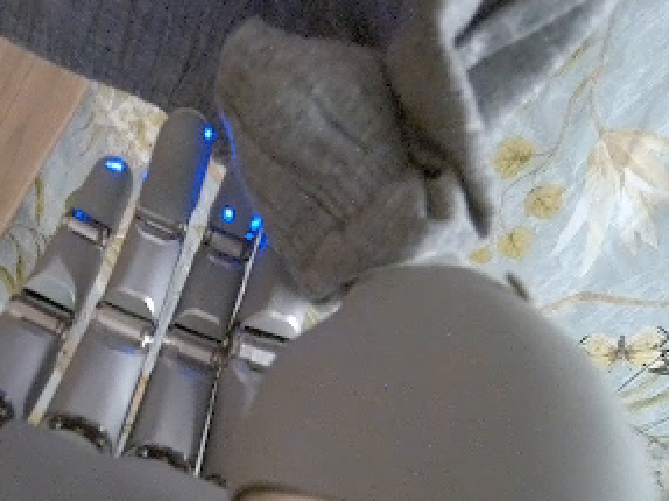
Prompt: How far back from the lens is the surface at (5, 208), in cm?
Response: That's 46.1 centimetres.

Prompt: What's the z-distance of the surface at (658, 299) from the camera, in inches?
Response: Roughly 21.1 inches.

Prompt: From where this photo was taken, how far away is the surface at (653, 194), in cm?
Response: The camera is 52.1 centimetres from the surface at (653, 194).

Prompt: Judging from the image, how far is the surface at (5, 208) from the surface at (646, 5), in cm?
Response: It comes to 55.7 centimetres.

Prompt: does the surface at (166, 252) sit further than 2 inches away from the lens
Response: Yes

